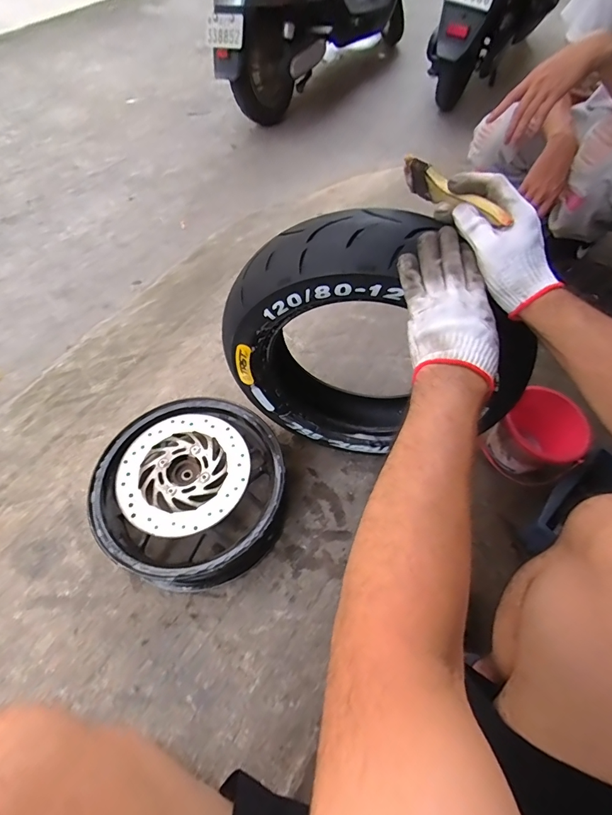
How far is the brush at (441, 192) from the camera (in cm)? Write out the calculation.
Opposite edges: (403, 165), (508, 227)
Real size parallel to the image plane ~ 13.7 cm
Size in the image = sqrt((508 - 403)**2 + (227 - 165)**2) = 122 px
Focal length ~ 400 px
Distance from the camera = focal length * real size / size in the image = 400 * 13.7 / 122 = 44.9 cm
